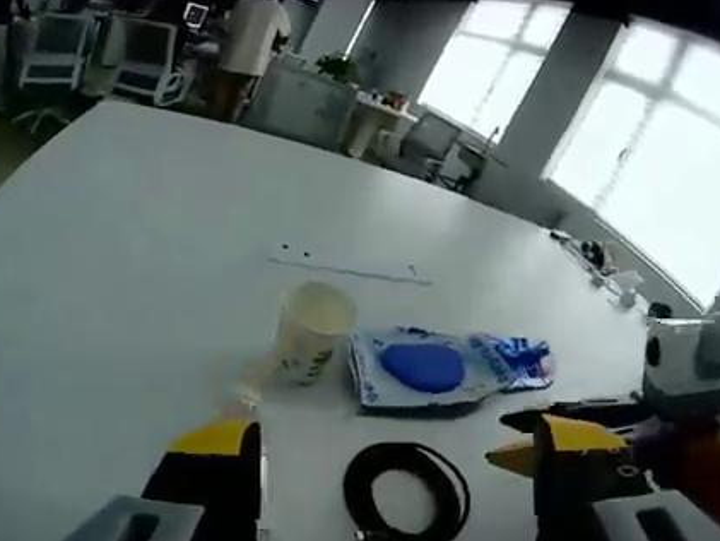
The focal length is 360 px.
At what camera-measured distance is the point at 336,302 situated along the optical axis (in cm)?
33.3

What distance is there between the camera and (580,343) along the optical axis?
0.662m

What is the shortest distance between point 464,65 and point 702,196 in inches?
122.99

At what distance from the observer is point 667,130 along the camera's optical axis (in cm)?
167.7

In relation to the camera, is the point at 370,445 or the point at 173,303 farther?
the point at 173,303

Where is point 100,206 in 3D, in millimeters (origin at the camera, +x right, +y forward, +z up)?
(-365, 400, 85)

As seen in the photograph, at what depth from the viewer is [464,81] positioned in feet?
12.058

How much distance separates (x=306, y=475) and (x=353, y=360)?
134 mm

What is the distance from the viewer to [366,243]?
63.5 cm

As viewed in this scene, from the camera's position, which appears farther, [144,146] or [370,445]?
[144,146]

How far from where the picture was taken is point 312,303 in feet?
1.071

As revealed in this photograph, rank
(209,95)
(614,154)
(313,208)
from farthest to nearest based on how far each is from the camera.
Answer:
(209,95) → (614,154) → (313,208)

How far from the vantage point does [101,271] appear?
0.322 metres

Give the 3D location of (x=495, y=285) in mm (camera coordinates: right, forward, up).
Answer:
(285, 725, -31)

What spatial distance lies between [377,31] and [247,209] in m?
6.639

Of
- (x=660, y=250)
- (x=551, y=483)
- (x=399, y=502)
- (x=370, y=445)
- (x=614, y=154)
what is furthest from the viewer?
(x=614, y=154)

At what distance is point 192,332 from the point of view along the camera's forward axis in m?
0.323

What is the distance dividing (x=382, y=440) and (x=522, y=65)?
379.7 centimetres

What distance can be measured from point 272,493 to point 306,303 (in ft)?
0.552

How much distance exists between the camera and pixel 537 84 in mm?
2721

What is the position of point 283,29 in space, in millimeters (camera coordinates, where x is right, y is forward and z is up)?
(-623, 2220, 1777)

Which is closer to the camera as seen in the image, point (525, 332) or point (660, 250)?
point (525, 332)

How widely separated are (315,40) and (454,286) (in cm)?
558.0
